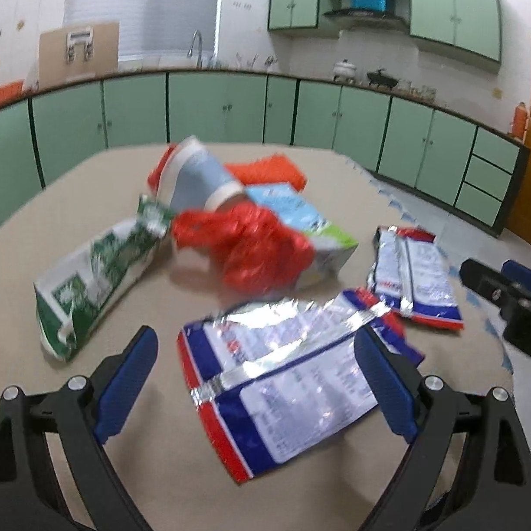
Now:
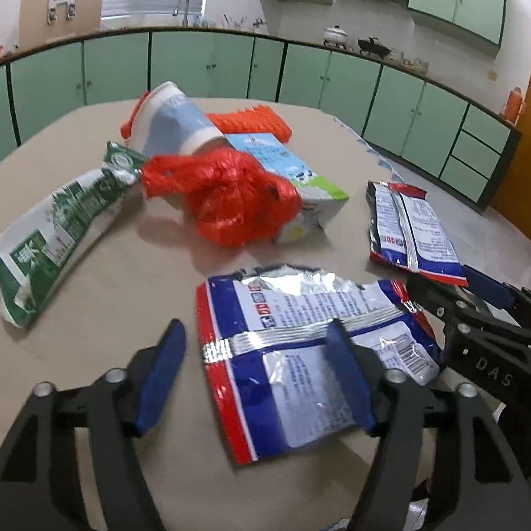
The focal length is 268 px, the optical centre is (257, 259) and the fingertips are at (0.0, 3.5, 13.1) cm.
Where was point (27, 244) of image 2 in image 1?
[68, 285]
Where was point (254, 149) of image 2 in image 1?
[273, 201]
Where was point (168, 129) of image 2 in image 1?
[193, 184]
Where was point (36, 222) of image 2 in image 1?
[76, 267]
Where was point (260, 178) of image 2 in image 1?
[278, 232]
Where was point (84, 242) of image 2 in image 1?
[120, 286]
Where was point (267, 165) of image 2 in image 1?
[284, 217]
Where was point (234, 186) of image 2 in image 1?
[255, 240]
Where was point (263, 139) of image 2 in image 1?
[280, 189]
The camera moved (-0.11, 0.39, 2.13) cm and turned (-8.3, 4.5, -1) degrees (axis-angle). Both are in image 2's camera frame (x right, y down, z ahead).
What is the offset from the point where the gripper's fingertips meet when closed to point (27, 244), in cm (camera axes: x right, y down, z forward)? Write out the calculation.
Match in image 1: (68, 285)
Lens distortion: too large to triangulate
Estimated depth ≈ 11.6 cm
Right of the camera ≈ -13.8 cm
Down from the camera ≈ -0.9 cm
Offset = (right, down, depth) - fingertips = (-13.8, -0.9, 11.6) - (0.0, 3.5, 13.1) = (-13.8, -4.4, -1.5) cm
Would closing now pinch that exact spot? no
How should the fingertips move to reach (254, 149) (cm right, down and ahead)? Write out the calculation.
Match in image 1: (273, 201)
Lens distortion: too large to triangulate
Estimated depth ≈ 21.3 cm
Right of the camera ≈ -0.2 cm
Down from the camera ≈ -9.3 cm
Offset = (right, down, depth) - fingertips = (-0.2, -9.3, 21.3) - (0.0, 3.5, 13.1) = (-0.2, -12.8, 8.2) cm
Would closing now pinch that exact spot? no
